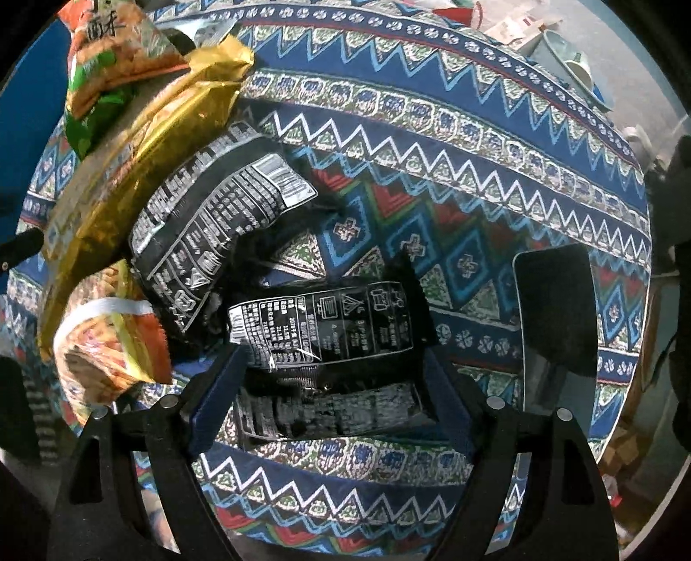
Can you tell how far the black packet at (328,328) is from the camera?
I'd estimate 10.6 cm.

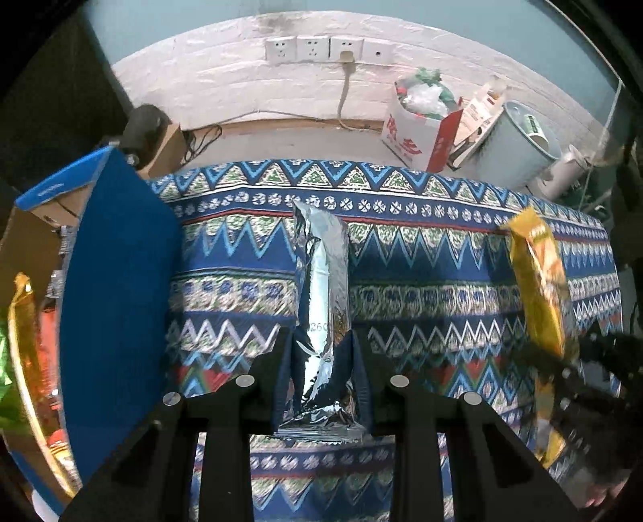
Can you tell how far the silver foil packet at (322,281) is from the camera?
I'd estimate 12.2 cm.

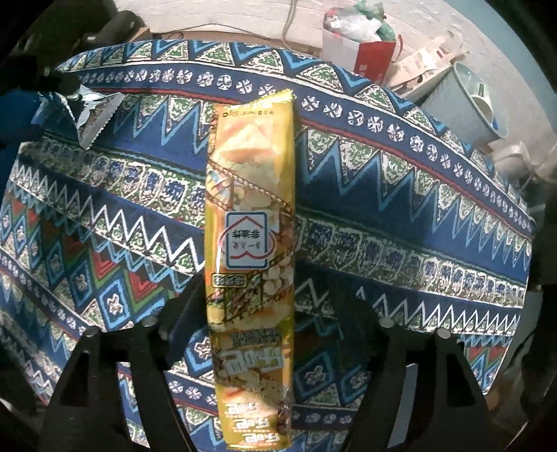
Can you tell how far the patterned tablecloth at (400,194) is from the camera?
I'd estimate 11.4 cm.

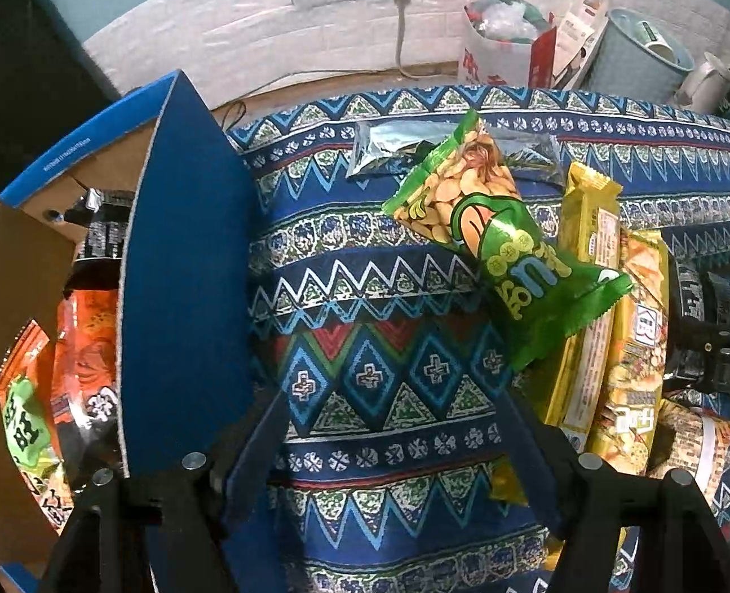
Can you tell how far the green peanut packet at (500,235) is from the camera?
I'd estimate 14.3 cm.

